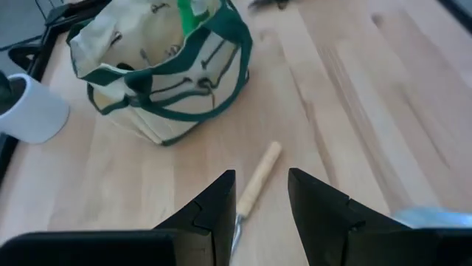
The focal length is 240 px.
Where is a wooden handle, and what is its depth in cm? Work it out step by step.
Location: (253, 189)
Edges: (240, 214), (277, 142)
Apparent span = √((277 - 240)² + (214 - 142)²) = 81 px
Actual span ≈ 9.1 cm
Distance = focal length × actual span / apparent span = 240 × 9.1 / 81 = 27.0 cm
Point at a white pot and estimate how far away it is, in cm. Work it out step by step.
Location: (33, 120)
Edges: (19, 139), (43, 85)
Apparent span = √((43 - 19)² + (139 - 85)²) = 59 px
Actual span ≈ 9.5 cm
Distance = focal length × actual span / apparent span = 240 × 9.5 / 59 = 38.6 cm
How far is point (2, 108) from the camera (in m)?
0.359
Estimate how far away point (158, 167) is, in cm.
32.6
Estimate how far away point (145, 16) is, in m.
0.294
